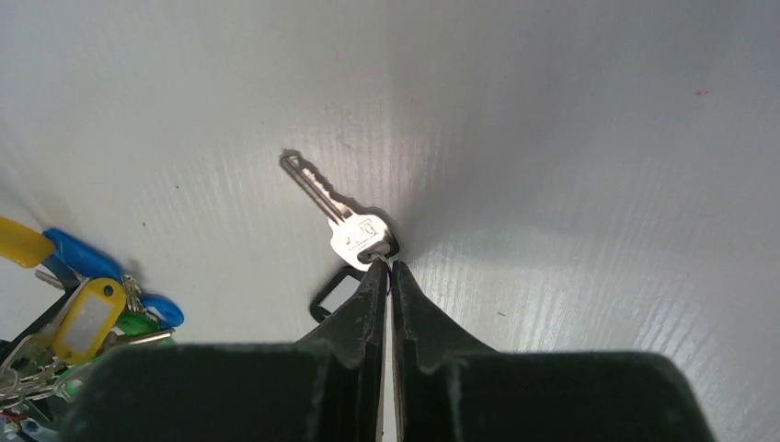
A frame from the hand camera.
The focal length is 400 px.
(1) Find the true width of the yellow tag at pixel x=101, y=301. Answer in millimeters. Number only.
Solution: 22
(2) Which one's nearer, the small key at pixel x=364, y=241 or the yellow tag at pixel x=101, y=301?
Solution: small key
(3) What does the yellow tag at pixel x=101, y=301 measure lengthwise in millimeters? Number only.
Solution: 47
